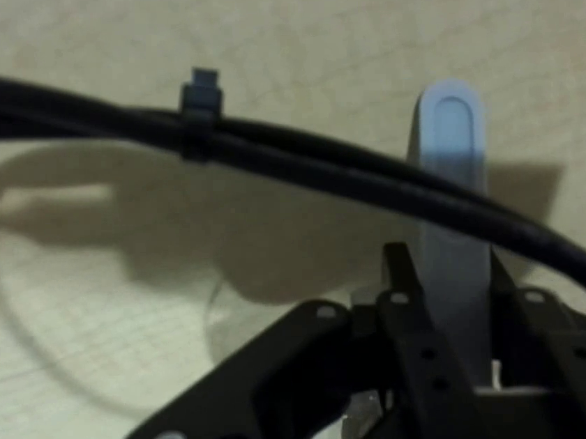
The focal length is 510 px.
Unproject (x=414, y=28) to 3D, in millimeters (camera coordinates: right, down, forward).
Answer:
(34, -53, 140)

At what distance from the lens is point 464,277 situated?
13.1 cm

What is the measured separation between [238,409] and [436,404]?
1.34 inches

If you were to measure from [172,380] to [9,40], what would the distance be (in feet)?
0.424

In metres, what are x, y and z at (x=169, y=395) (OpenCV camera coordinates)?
(-0.049, 0.070, 0.209)

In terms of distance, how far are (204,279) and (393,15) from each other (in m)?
0.104

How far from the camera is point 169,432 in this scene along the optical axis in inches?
3.38

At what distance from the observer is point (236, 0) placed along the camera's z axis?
13.4 centimetres

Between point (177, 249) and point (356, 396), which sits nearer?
point (356, 396)

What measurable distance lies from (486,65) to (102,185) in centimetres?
11.9

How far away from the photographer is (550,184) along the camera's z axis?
172mm

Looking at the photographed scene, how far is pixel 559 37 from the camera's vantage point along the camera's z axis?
0.476 feet

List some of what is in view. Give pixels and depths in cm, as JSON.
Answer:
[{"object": "pale grey handle", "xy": [455, 129], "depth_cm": 13.4}]

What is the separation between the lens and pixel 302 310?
0.394 feet

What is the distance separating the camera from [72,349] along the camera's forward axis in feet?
0.625

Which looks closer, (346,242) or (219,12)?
(219,12)

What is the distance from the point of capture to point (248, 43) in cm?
13.9

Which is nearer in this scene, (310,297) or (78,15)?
(78,15)
